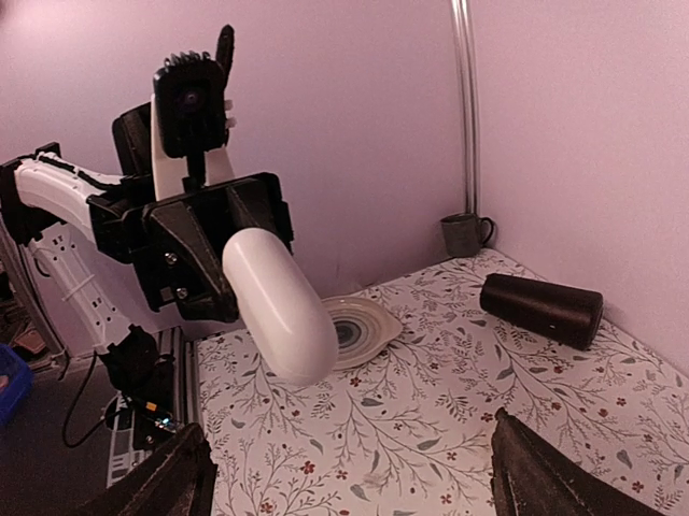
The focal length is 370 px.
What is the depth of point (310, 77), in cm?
63.0
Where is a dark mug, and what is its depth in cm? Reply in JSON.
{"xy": [465, 232], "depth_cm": 81.1}
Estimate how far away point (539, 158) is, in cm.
62.7
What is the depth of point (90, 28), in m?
0.442
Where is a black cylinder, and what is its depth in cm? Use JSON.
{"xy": [540, 306], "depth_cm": 53.0}
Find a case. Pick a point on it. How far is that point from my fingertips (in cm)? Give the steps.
Where the fingertips would meet: pixel (350, 443), depth ≈ 9.3 cm
Case: pixel (278, 304), depth ≈ 12.0 cm
Forward = object depth − fingertip depth = 12.0 − 9.3 = 2.7 cm
Right of the fingertips ≈ -2.4 cm
Down from the fingertips ≈ -3.6 cm
Straight-line distance = √(forward² + right² + down²) = √(2.7² + (-2.4)² + (-3.6)²) = 5.1 cm
